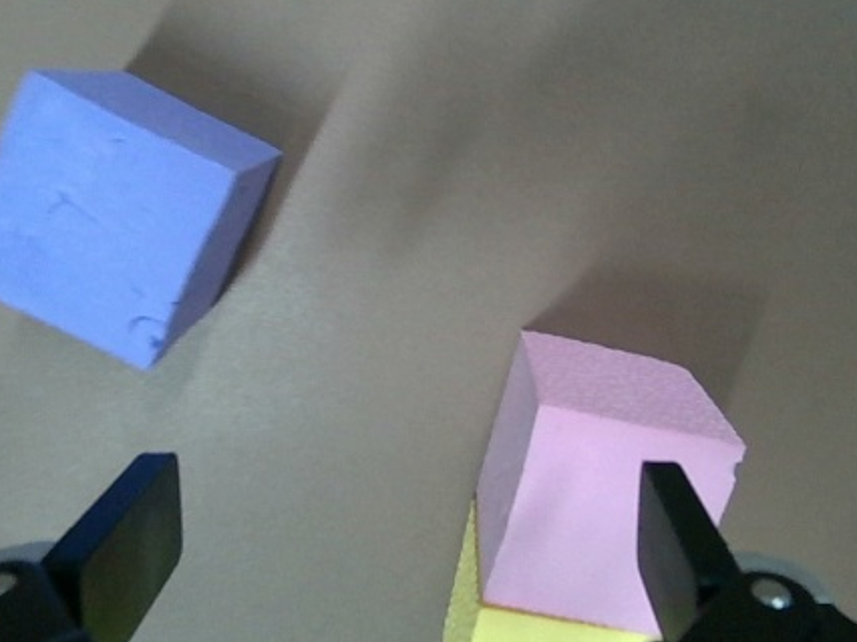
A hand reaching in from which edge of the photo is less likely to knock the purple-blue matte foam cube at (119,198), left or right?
Right

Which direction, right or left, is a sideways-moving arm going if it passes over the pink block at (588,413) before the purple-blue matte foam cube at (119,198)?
Left

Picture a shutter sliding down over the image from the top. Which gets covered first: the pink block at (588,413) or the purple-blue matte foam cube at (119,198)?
The purple-blue matte foam cube

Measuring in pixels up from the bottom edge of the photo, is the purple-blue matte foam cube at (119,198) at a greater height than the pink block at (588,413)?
Yes

